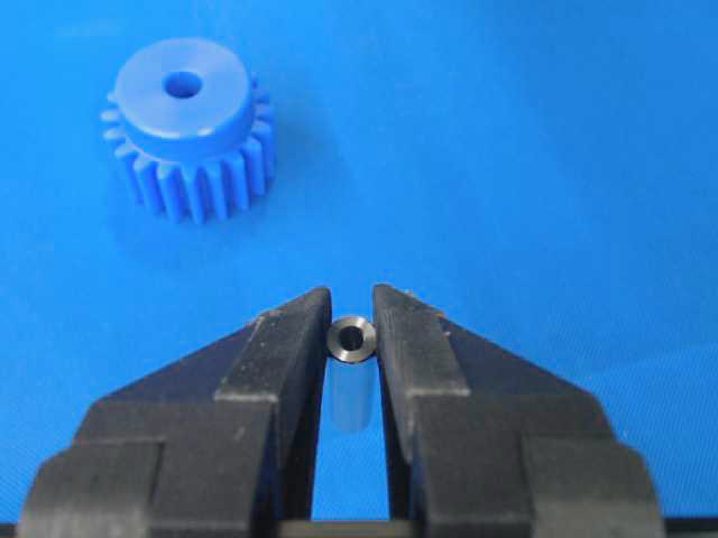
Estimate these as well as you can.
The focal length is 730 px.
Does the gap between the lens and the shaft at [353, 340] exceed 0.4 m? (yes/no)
No
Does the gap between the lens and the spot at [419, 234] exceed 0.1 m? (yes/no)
Yes
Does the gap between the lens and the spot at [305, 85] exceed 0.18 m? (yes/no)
Yes
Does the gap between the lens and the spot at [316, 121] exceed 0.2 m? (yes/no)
Yes
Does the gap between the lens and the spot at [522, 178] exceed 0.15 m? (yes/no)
Yes
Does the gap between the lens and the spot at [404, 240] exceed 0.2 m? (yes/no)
Yes
